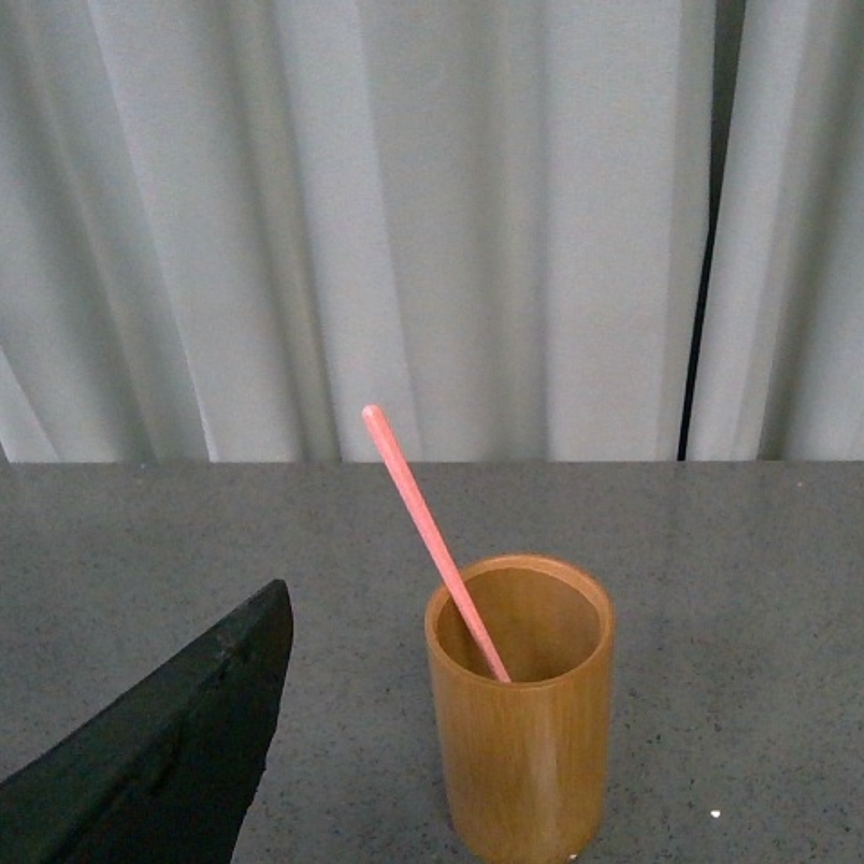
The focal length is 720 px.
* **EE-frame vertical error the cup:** 18.2 centimeters down
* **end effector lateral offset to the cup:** 0.5 centimeters left
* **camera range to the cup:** 29.1 centimeters
